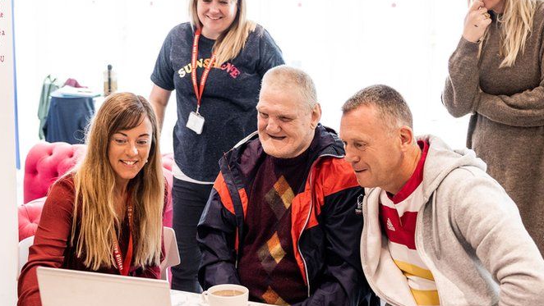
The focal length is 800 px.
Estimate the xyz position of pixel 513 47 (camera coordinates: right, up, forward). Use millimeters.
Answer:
(870, 382, 2894)

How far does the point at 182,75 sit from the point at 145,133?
0.97 metres

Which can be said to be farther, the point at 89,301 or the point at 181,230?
the point at 181,230

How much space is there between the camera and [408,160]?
7.48 feet

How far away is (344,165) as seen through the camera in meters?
2.52

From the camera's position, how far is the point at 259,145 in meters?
2.64

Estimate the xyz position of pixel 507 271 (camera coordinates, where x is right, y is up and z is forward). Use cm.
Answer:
(59, -30, 203)

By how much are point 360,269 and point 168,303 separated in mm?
875

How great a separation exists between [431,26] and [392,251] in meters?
3.27

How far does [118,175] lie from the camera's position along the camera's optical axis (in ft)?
7.98

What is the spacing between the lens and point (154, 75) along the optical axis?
11.6ft

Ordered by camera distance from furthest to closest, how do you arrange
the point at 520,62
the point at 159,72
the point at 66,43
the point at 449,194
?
the point at 66,43
the point at 159,72
the point at 520,62
the point at 449,194

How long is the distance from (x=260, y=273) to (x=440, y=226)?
623 mm

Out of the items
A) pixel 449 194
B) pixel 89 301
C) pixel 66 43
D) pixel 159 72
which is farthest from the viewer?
pixel 66 43

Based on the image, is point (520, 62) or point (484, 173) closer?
point (484, 173)

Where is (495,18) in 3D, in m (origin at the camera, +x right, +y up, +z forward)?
(0.83, 0.50, 2.96)

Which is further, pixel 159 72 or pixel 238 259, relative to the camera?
pixel 159 72

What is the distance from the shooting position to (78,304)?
1.83m

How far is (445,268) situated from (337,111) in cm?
350

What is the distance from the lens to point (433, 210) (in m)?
2.24

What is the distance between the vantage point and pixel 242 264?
8.45 feet

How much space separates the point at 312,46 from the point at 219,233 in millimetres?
3265

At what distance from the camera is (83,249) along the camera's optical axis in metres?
2.34
